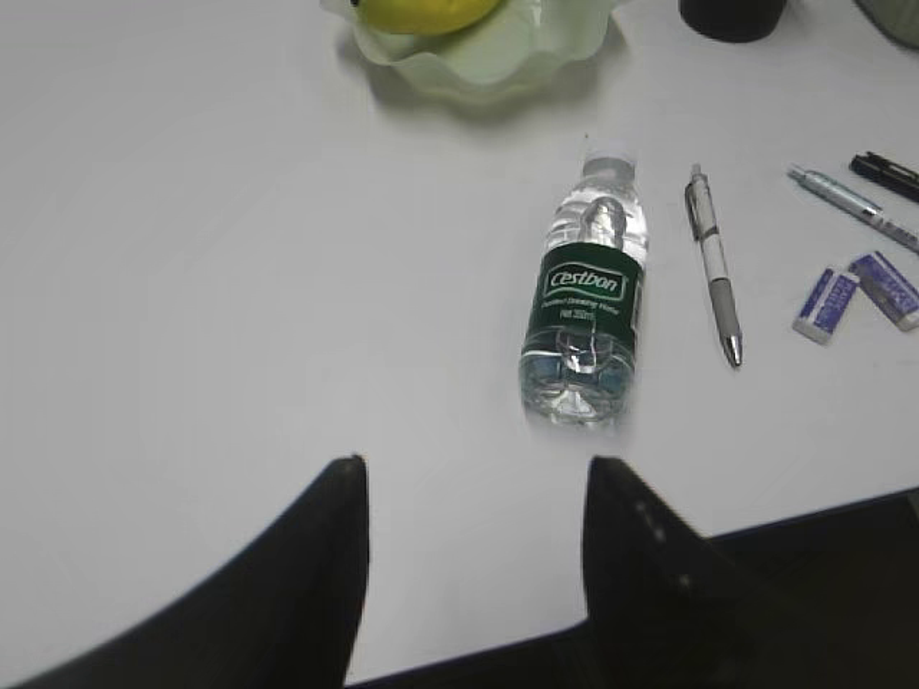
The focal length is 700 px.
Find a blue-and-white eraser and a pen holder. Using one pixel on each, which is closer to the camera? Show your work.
Blue-and-white eraser: pixel (885, 286), depth ≈ 41.9 cm
Pen holder: pixel (722, 20), depth ≈ 53.4 cm
Depths: 41.9 < 53.4
Closer: blue-and-white eraser
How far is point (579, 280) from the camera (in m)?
0.36
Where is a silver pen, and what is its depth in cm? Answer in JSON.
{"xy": [700, 208], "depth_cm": 45.5}
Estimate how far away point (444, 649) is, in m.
0.33
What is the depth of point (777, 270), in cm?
43.8
